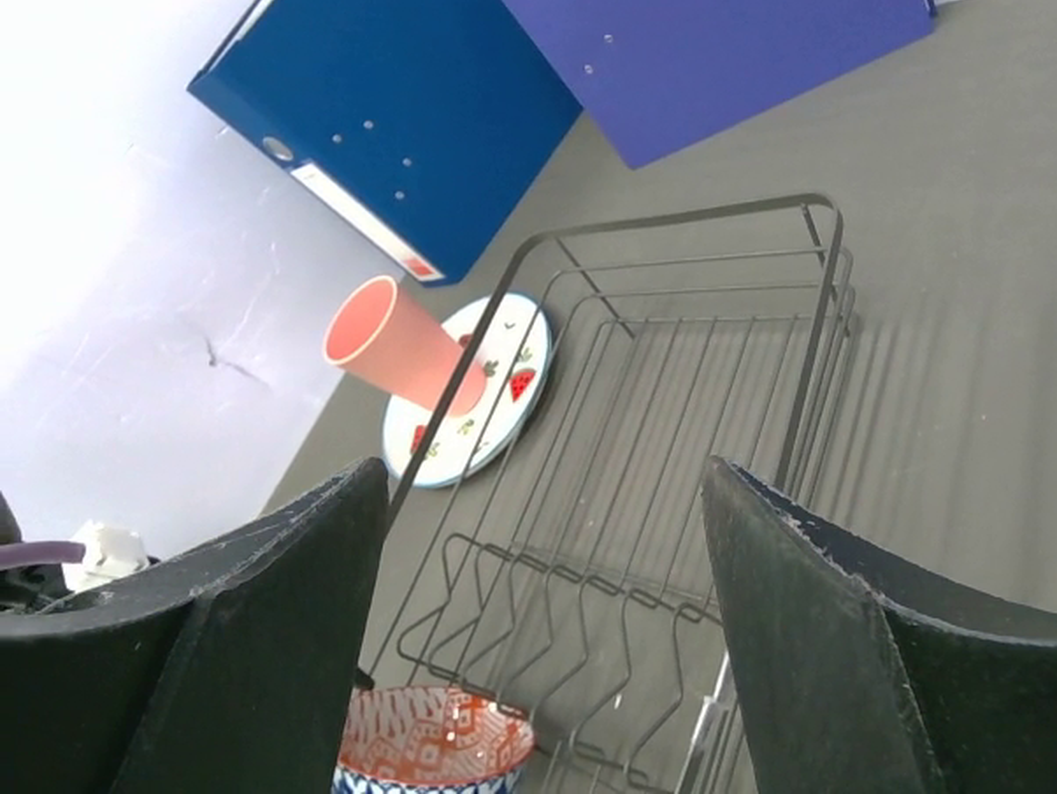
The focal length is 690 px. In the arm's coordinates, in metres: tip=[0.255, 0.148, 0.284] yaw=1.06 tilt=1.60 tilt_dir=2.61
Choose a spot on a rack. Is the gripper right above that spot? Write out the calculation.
Rack: at (703, 408)
Spot straight below the gripper: (890, 745)
Error right in the image ≈ -0.059 m
Error up in the image ≈ 0.224 m
Image right, in the arm's axes = (cos(yaw), sin(yaw)) = (cos(1.06), sin(1.06)) = (0.489, 0.872)
Image up, in the arm's axes = (-sin(yaw), cos(yaw)) = (-0.872, 0.489)
Move = error right · image right + error up · image up = -0.059 · (0.489, 0.872) + 0.224 · (-0.872, 0.489) = (-0.224, 0.058) m
New position = tip + move = (0.255, 0.148) + (-0.224, 0.058) = (0.031, 0.206) m
Length of the move = √((-0.224)² + 0.058²) = 0.231 m
Lined up (within 0.02 m)? 0.231 ≥ 0.02, so no
